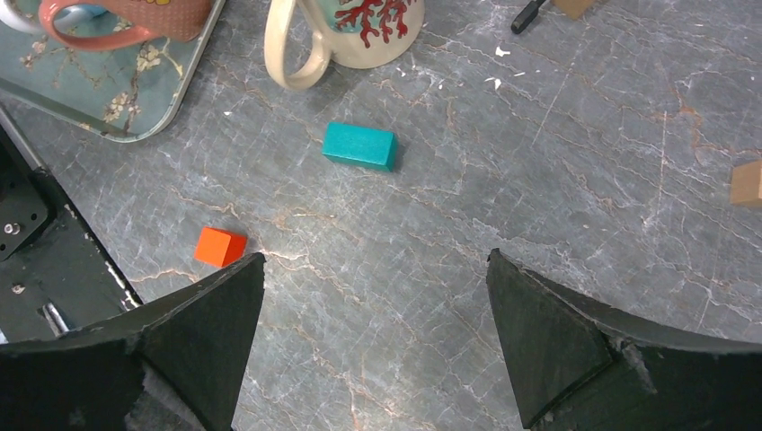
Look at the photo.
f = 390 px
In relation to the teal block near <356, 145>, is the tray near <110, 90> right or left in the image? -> left
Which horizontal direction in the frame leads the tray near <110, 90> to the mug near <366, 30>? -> right
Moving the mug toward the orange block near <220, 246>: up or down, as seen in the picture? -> down
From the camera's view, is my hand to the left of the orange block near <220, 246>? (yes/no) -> no
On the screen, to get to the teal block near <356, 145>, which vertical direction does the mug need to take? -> down
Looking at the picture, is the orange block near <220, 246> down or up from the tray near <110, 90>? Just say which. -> down
